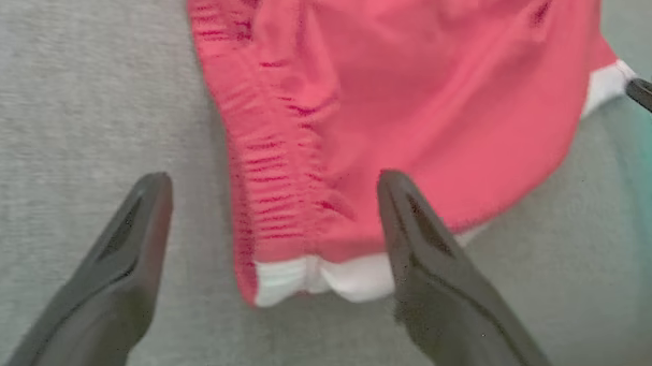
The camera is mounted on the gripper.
How big is the depth gap between the surface at <478, 39> and the surface at <167, 14>, in m?
The surface at <478, 39> sits 0.050m further back.

What's the camera's distance to the surface at <598, 198>, in m?
Depth: 0.288m.

Estimate the camera's range to the surface at <535, 246>. Give it in m.
The surface at <535, 246> sits about 0.251m away.

Tell me if the surface at <581, 178> is nearer to the camera than 0.5m.
yes

The surface at <423, 257> closer than 0.03m to the lens?
no

The surface at <505, 191>: more than 0.3m from the lens or not?
no

